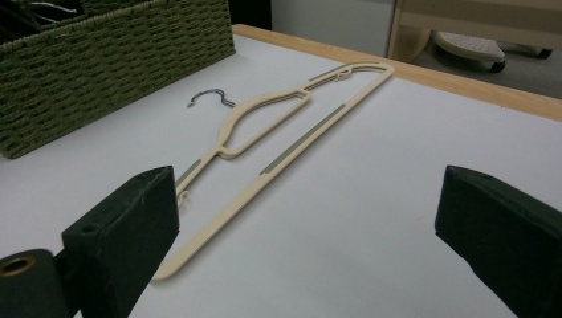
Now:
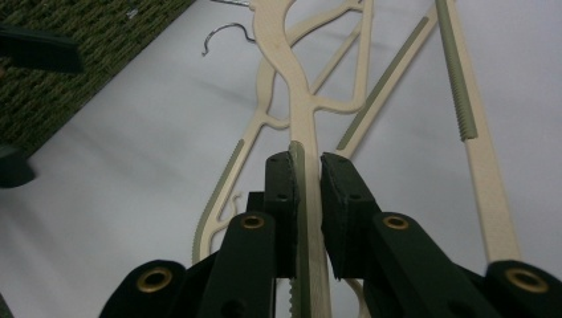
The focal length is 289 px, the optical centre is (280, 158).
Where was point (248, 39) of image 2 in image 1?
[222, 102]
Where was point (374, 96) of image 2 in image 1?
[295, 144]
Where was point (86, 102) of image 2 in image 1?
[90, 123]
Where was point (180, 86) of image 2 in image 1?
[166, 123]
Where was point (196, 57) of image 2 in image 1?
[182, 107]
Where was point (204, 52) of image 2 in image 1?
[189, 105]
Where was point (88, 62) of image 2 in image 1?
[101, 95]
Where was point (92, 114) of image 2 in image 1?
[91, 131]
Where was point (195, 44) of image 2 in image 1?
[184, 98]
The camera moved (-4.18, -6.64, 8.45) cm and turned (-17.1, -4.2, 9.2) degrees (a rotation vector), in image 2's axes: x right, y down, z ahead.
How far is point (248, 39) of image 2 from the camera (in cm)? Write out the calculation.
In image 1: (222, 102)
Lens distortion: small
Corrected for the turn = (222, 102) rotated by (17.1, 4.2, -9.2) degrees = (223, 16)
Disparity in x = 223 − 248 = -25 px
Pixels from centre = 223 − 280 = -57 px
Depth = (focal length × move right − pixels from centre × move ahead) ÷ disparity = (289 × (-4.18) − (-57) × 8.45) ÷ (-25) = (-1208.02 − (-481.65)) ÷ (-25) = -726.37 ÷ (-25) = 29.1 cm
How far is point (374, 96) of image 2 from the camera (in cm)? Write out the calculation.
In image 1: (295, 144)
Lens distortion: small
Corrected for the turn = (295, 144) rotated by (17.1, 4.2, -9.2) degrees = (308, 49)
Disparity in x = 308 − 374 = -66 px
Pixels from centre = 308 − 280 = 28 px
Depth = (focal length × move right − pixels from centre × move ahead) ÷ disparity = (289 × (-4.18) − 28 × 8.45) ÷ (-66) = (-1208.02 − 236.6) ÷ (-66) = -1444.62 ÷ (-66) = 21.9 cm
